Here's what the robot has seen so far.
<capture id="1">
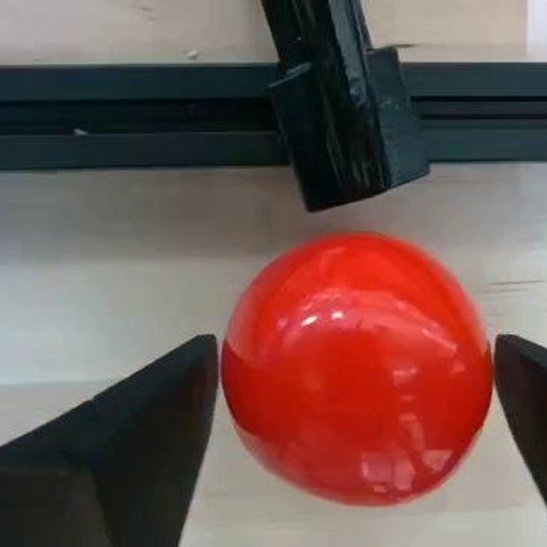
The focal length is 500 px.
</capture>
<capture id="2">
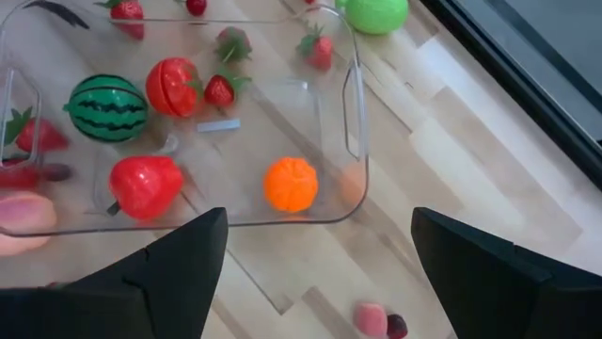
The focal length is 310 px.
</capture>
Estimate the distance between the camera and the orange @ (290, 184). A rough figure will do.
About 278 mm.
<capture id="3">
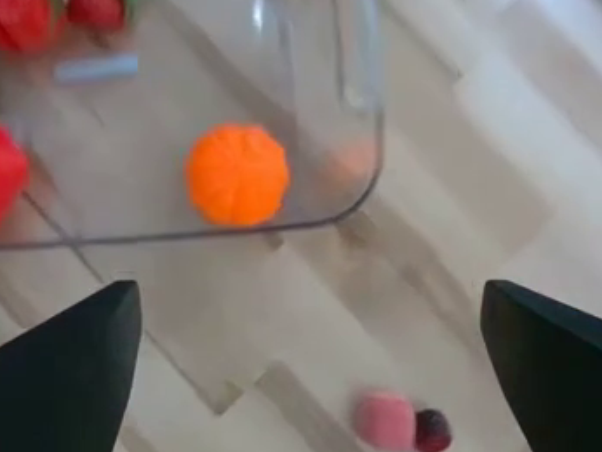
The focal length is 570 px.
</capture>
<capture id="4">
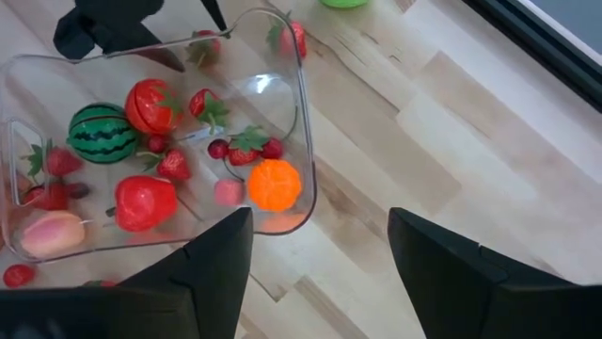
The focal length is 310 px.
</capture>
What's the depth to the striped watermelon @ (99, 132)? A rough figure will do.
About 288 mm.
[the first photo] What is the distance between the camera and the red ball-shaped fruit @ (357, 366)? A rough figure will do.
About 87 mm.
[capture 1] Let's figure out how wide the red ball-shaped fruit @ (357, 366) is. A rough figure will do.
About 52 mm.
